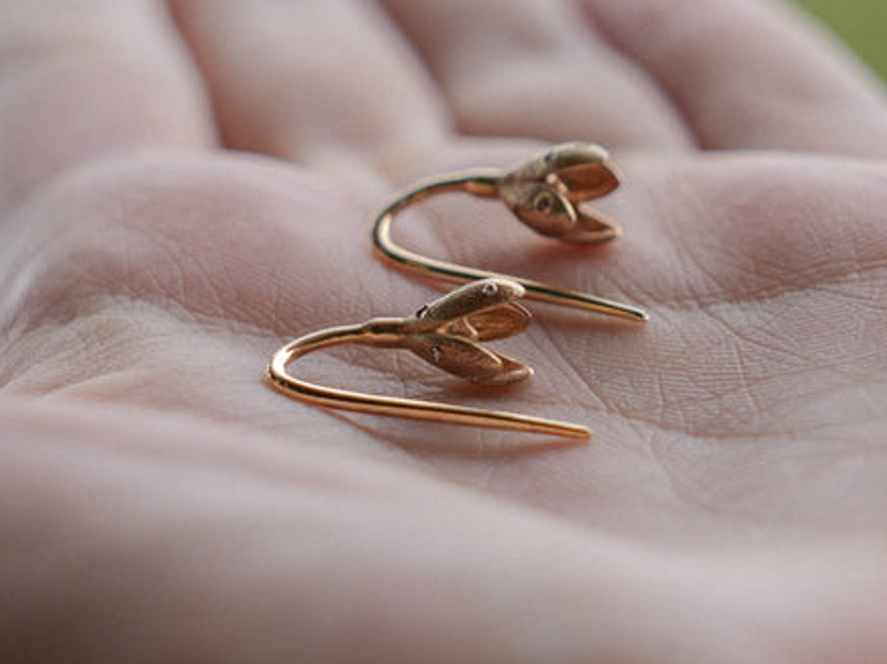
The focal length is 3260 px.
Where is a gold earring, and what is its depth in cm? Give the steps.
Location: (437, 347)
Endpoints: (270, 363), (523, 363)
Size in pixels = 523 - 270 = 253 px
Physical size ~ 2.0 cm
Depth = focal length * physical size / size in pixels = 3260 * 2.0 / 253 = 25.8 cm
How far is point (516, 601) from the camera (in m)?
0.214
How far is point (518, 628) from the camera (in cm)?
21.3
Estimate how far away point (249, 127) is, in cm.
30.0
